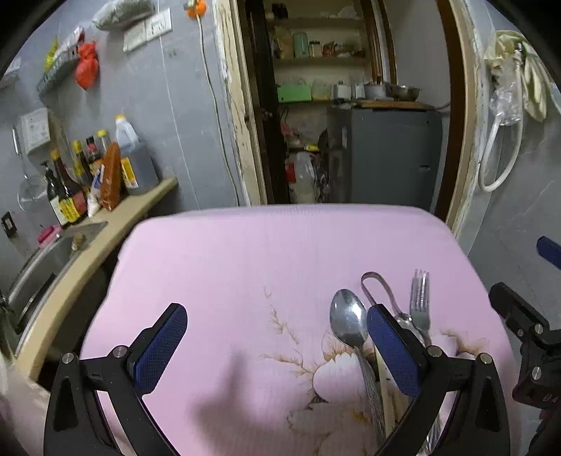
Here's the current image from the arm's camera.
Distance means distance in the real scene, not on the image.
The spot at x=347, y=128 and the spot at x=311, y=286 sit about 33.2 in from each other.
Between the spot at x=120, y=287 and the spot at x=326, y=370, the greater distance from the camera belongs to the spot at x=120, y=287.
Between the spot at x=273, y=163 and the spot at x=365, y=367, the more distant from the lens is the spot at x=273, y=163.
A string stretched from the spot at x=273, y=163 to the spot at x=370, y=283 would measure 48.7 in.
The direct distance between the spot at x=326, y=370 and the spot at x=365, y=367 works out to 1.3 in.
